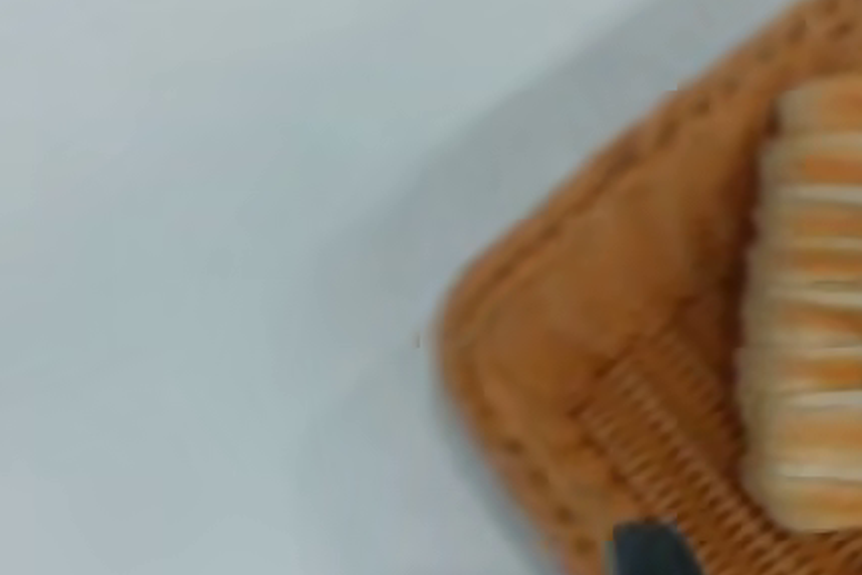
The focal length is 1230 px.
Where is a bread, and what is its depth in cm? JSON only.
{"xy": [836, 411], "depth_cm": 39.3}
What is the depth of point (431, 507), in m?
0.46
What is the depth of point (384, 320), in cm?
47.4
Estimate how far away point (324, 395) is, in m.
0.47
